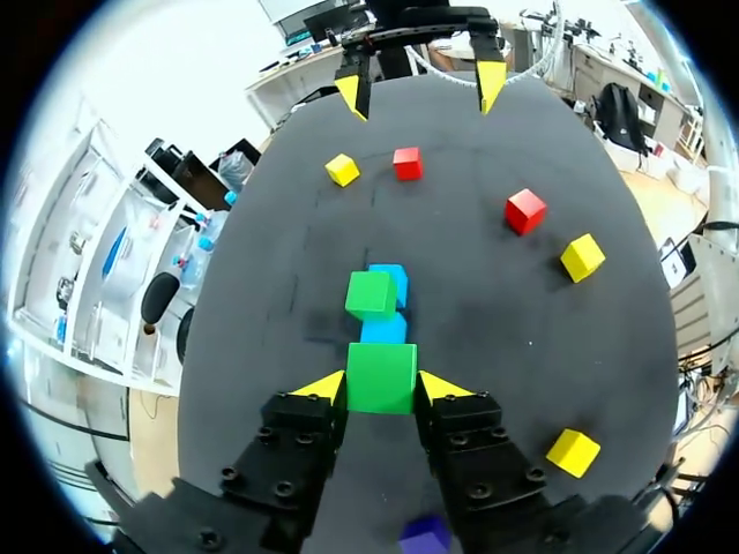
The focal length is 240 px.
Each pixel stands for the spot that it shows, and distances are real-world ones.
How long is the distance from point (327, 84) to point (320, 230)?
10.206 feet

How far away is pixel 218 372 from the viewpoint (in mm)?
253

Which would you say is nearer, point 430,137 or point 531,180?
point 531,180

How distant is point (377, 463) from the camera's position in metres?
0.169

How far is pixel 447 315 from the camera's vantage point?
0.209m

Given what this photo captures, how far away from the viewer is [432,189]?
0.272 metres

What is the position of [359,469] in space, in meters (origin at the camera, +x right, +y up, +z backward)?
(-0.019, -0.167, -0.170)

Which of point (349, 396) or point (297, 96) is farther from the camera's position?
point (297, 96)

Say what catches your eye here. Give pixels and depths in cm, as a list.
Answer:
- sharp-edged green cube (381, 375): 9.7 cm

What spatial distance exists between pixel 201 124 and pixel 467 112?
7.803ft

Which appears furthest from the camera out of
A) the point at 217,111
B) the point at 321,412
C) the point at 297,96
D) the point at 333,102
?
the point at 297,96

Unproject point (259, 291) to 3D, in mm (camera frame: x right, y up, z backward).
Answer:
(-156, -12, -285)

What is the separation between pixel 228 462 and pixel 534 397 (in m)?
0.348

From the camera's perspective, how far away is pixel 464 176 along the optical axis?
0.883ft

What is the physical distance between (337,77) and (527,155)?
0.265m

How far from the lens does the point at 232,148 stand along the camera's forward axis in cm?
150.8

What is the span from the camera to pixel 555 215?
214mm

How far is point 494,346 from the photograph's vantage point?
0.608 ft
